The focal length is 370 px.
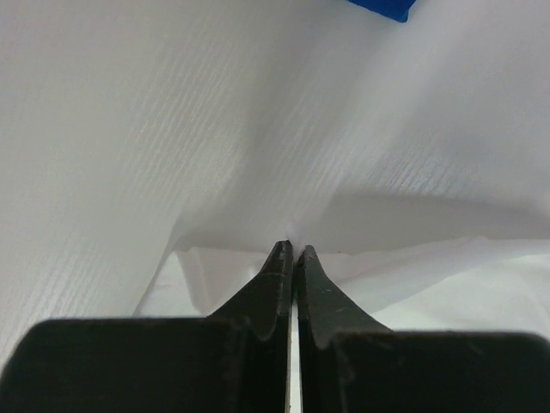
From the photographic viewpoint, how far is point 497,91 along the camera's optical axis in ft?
0.539

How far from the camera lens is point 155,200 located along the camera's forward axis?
0.194m

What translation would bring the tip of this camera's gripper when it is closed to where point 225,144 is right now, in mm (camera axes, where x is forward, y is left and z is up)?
(33, 32, 49)

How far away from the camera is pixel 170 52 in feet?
0.558

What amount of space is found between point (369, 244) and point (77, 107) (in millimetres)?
159

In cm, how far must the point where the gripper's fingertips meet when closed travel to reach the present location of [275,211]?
4.6

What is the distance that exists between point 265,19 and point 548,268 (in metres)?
0.192

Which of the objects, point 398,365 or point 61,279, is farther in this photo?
point 61,279

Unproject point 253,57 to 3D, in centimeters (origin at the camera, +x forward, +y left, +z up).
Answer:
(16.8, 0.9, 6.7)

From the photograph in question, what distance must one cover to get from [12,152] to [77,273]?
0.231 feet

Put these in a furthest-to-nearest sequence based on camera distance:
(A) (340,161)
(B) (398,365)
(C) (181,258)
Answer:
(C) (181,258)
(A) (340,161)
(B) (398,365)

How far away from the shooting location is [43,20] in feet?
0.558

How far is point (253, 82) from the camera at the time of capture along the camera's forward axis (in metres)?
0.172

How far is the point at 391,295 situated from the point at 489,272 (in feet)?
0.176

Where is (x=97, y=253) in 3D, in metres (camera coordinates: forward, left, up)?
(0.206, 0.096, -0.026)

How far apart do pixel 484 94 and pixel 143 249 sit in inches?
7.37

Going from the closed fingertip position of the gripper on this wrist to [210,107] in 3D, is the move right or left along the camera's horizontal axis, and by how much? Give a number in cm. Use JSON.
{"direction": "left", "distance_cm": 3.8}

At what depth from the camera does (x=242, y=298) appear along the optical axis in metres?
0.092

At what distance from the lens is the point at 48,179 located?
0.194 meters

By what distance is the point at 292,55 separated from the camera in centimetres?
16.7

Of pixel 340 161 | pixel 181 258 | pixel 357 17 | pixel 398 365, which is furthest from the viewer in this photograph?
pixel 181 258

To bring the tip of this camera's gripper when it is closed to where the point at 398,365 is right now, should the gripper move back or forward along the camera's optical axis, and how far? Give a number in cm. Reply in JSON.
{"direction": "back", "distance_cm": 11.8}

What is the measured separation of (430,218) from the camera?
0.186 m

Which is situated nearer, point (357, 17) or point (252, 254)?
point (357, 17)

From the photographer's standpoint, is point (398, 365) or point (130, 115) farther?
point (130, 115)

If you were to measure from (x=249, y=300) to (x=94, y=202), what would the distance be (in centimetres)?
14.0

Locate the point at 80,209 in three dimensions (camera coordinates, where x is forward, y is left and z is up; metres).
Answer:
(0.199, 0.102, -0.002)
